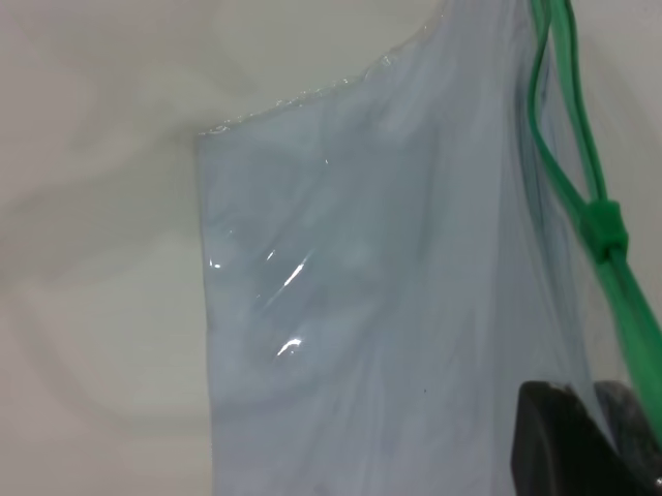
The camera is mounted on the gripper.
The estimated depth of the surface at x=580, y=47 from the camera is 32.9cm.
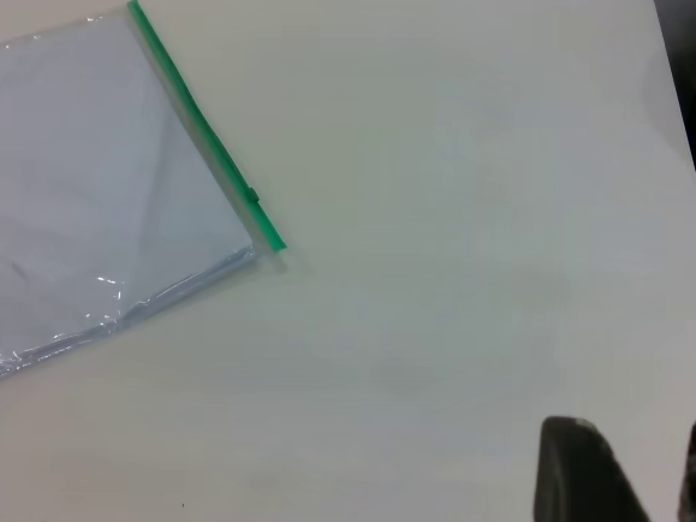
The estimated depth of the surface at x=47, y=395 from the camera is 47.4cm.
